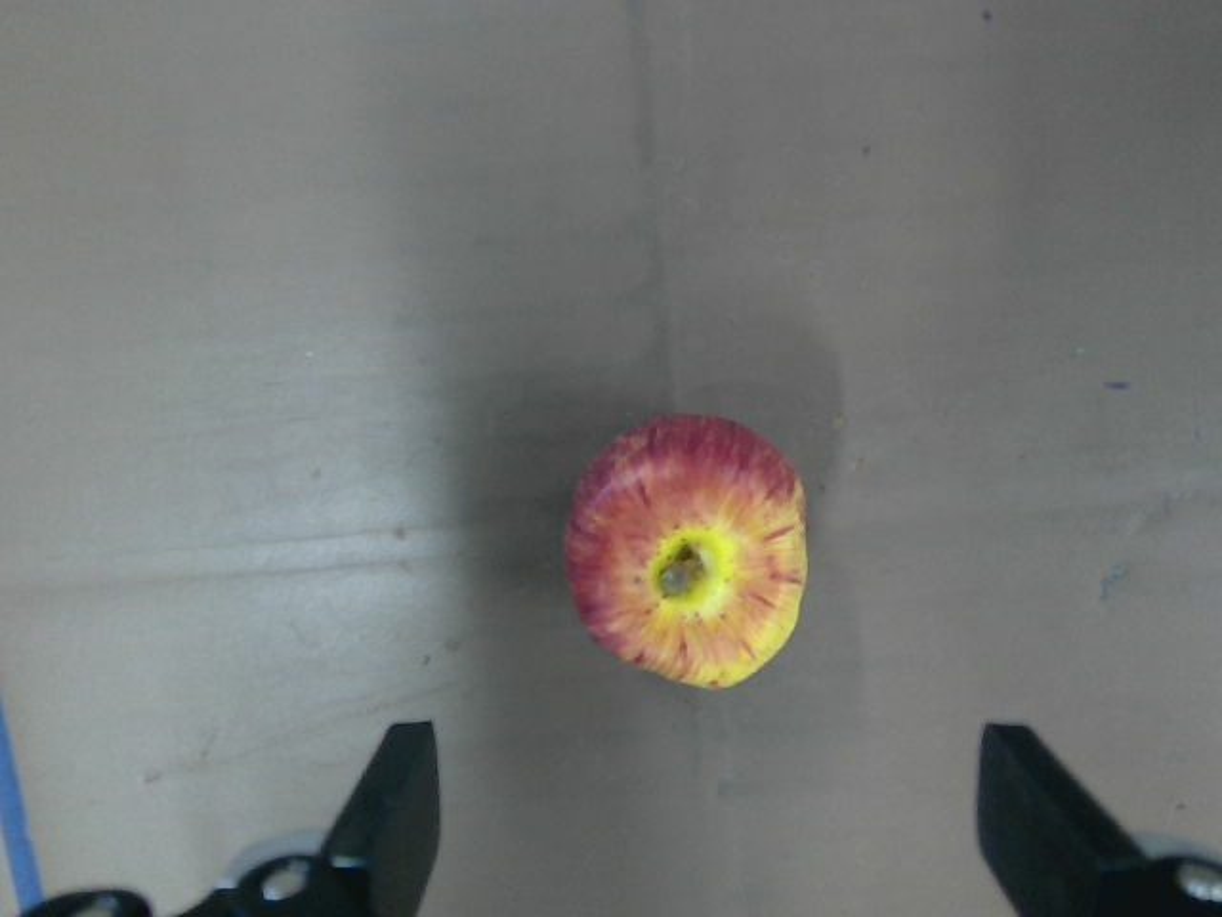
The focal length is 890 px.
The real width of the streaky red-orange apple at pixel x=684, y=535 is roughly 5.8 centimeters.
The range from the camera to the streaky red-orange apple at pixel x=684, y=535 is 21.5 centimeters.
